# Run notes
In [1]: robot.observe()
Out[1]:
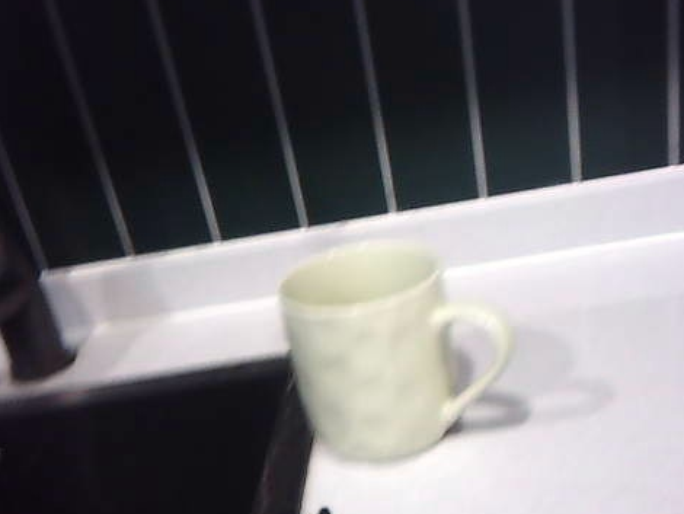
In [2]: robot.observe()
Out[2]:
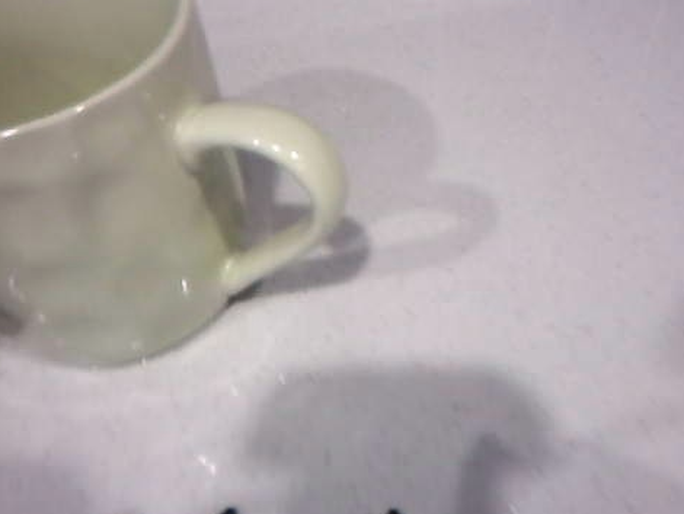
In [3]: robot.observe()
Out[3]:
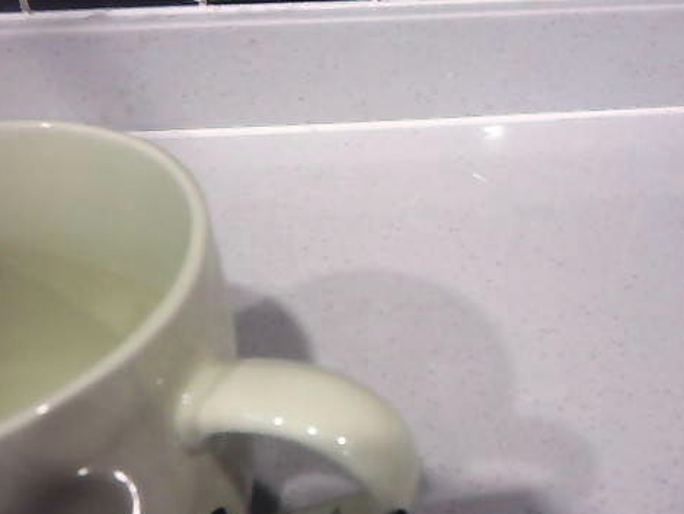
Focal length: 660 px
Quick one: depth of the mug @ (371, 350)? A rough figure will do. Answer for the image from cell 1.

I'd estimate 0.31 metres.

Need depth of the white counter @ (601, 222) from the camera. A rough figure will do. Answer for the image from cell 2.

Somewhere near 0.23 metres.

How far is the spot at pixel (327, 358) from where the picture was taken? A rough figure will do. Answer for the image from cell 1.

The spot at pixel (327, 358) sits about 0.32 metres away.

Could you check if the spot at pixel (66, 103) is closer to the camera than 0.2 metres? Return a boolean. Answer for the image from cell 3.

false

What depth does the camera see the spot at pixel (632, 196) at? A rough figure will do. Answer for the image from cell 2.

Roughly 0.23 metres from the viewpoint.

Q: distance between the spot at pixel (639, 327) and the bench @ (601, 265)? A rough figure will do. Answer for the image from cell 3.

The distance is about 0.03 metres.

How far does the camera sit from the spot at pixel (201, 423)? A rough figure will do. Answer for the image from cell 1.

It's about 0.42 metres away.

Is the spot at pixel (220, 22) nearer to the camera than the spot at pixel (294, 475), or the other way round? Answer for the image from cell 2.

That's the spot at pixel (294, 475).

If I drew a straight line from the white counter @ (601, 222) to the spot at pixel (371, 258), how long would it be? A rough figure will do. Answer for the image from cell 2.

Roughly 0.08 metres.

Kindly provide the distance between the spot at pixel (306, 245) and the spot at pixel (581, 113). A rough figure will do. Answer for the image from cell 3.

Somewhere around 0.16 metres.

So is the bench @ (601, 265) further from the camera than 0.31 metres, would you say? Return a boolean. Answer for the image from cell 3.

false

